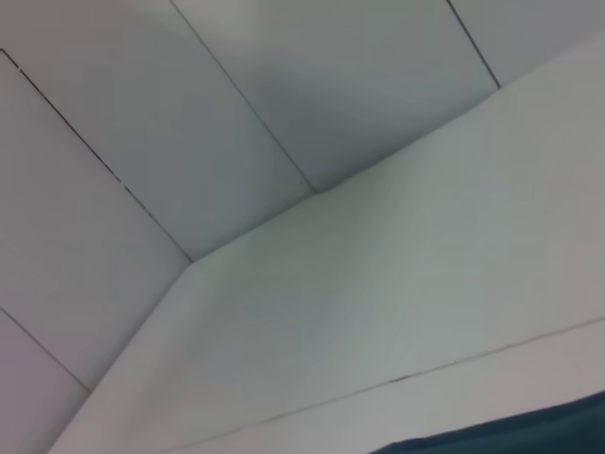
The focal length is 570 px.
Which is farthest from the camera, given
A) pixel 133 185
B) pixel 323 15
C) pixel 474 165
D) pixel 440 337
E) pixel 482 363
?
pixel 133 185

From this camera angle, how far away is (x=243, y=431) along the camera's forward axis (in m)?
0.59

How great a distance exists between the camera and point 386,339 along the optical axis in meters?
0.56

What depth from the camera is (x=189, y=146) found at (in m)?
1.13

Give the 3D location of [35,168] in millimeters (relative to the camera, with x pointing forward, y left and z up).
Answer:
(1100, 518, 116)

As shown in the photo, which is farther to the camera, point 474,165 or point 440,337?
point 474,165

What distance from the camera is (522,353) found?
42.7 centimetres

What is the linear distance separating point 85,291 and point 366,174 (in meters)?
0.58

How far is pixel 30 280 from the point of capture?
1.03 metres

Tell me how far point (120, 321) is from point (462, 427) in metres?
0.88

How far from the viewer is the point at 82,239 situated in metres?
1.13

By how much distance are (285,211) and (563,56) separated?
21.86 inches

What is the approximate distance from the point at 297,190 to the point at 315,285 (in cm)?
37.6

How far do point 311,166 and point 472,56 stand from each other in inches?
13.45

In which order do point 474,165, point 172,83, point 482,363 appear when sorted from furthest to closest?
point 172,83 > point 474,165 > point 482,363

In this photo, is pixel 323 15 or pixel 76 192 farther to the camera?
pixel 76 192

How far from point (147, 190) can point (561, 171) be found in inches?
34.17

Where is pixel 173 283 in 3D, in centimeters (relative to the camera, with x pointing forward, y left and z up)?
(125.8, 29.5, -11.7)

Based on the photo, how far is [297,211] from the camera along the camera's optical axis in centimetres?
108.6

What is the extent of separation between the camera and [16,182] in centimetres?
106.4

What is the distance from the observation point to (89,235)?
1145 millimetres

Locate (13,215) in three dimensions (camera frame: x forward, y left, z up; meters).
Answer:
(1.042, 0.530, 0.026)

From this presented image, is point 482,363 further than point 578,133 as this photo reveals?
No
